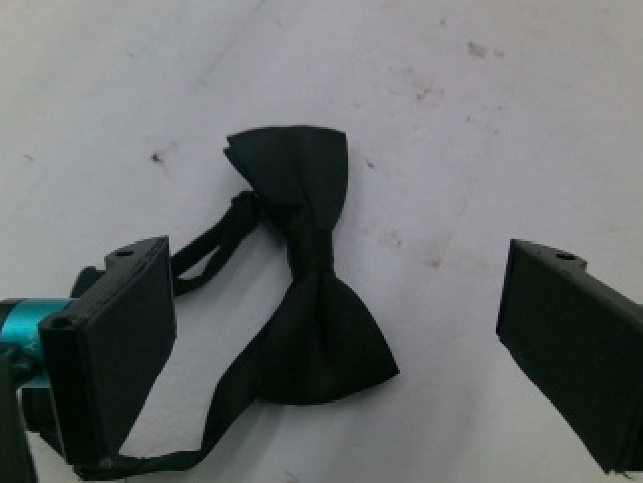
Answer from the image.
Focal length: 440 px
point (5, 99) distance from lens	19 cm
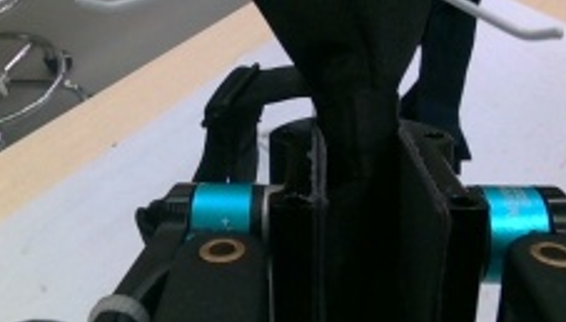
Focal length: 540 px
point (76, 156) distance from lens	44 cm
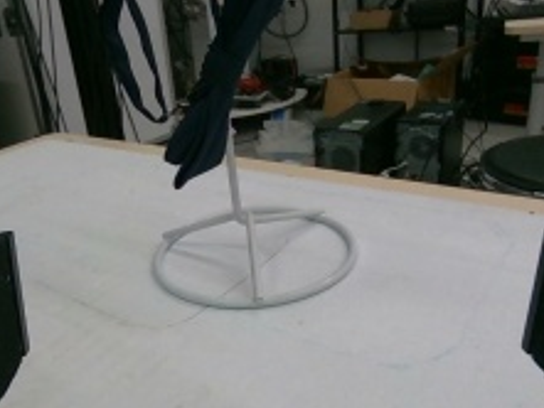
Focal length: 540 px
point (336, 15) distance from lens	329 cm
